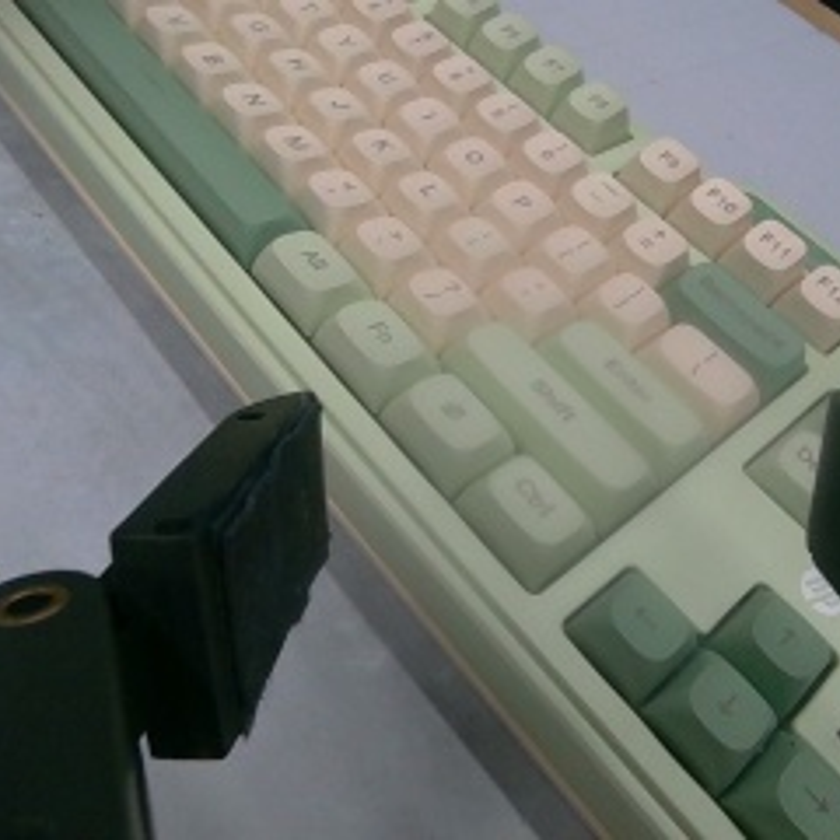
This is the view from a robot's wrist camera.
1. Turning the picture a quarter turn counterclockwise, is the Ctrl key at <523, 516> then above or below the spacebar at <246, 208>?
above
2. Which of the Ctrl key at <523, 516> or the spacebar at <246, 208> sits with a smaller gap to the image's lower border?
the Ctrl key
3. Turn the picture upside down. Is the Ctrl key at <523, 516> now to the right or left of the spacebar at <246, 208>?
left
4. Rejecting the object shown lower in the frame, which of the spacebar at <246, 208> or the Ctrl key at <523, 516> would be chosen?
the spacebar
